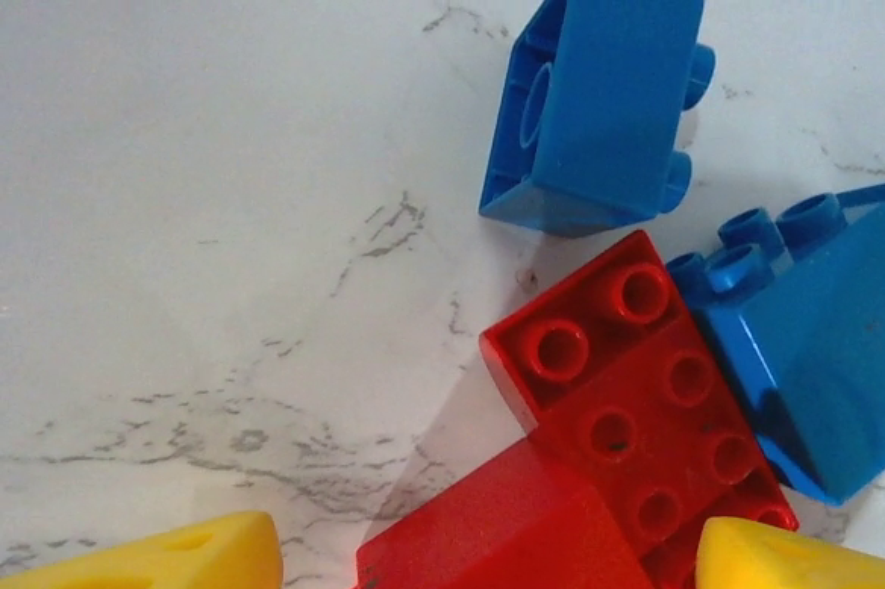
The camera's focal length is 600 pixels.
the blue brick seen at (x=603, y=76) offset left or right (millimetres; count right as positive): 15
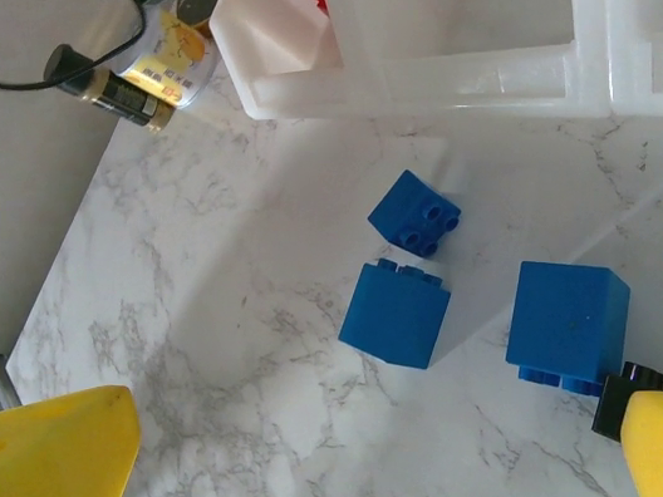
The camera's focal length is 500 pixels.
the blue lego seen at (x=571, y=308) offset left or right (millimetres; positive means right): 65
